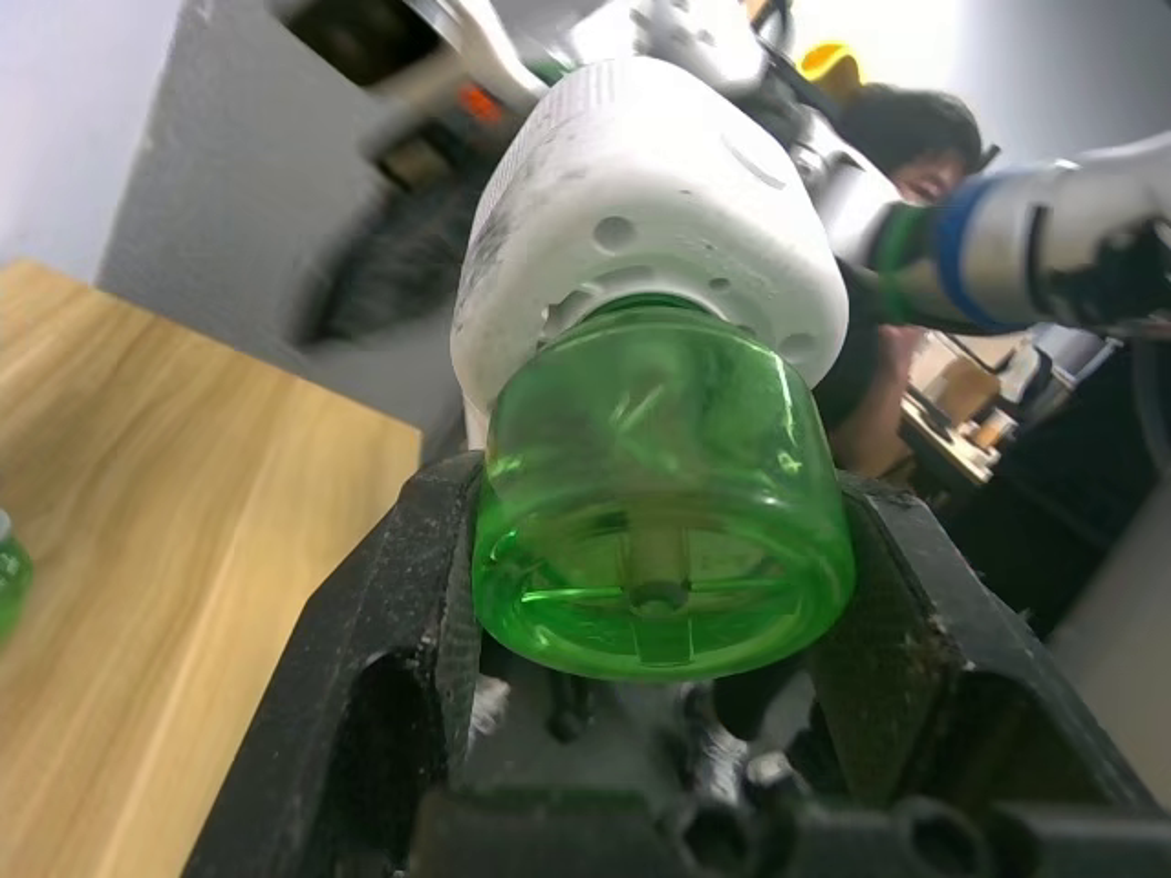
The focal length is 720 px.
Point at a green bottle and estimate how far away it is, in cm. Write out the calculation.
Pixel: (665, 538)
Opposite edges: (482, 488), (837, 488)
Size in the image = 837 - 482 = 355 px
Physical size: about 4.0 cm
Depth = focal length * physical size / size in the image = 720 * 4.0 / 355 = 8.1 cm
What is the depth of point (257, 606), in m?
0.373
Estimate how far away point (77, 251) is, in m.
0.585
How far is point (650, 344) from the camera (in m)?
0.083
